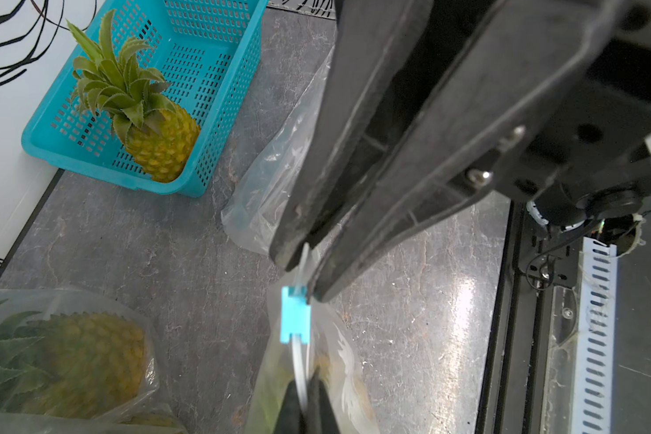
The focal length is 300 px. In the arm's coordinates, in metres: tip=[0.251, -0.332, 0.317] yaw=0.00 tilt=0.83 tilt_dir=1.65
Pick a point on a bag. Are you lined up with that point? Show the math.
Bag: pixel (29, 352)
Where the gripper would land, going straight down: (324, 357)
Gap right in the image: about -0.243 m
Gap up in the image: about 0.008 m
Image right, in the arm's axes = (cos(yaw), sin(yaw)) = (cos(0.00), sin(0.00)) = (1.000, 0.000)
Image up, in the arm's axes = (-sin(yaw), cos(yaw)) = (0.000, 1.000)
Move = gap right * image right + gap up * image up = -0.243 * (1.000, 0.000) + 0.008 * (0.000, 1.000) = (-0.243, 0.008) m
New position = tip + move = (0.251, -0.332) + (-0.243, 0.008) = (0.008, -0.324) m
Distance to move = sqrt((-0.243)^2 + 0.008^2) = 0.243 m
Lined up (within 0.02 m)? 0.243 >= 0.02, so no
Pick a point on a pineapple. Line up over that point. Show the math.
Pineapple: pixel (120, 89)
Where the gripper would land, going straight down: (324, 357)
Gap right in the image: about -0.210 m
Gap up in the image: about 0.256 m
Image right, in the arm's axes = (cos(yaw), sin(yaw)) = (cos(0.00), sin(0.00)) = (1.000, 0.000)
Image up, in the arm's axes = (-sin(yaw), cos(yaw)) = (0.000, 1.000)
Move = gap right * image right + gap up * image up = -0.210 * (1.000, 0.000) + 0.256 * (0.000, 1.000) = (-0.210, 0.256) m
New position = tip + move = (0.251, -0.332) + (-0.210, 0.256) = (0.041, -0.076) m
Distance to move = sqrt((-0.210)^2 + 0.256^2) = 0.331 m
Lined up already (within 0.02 m)? 0.331 >= 0.02, so no
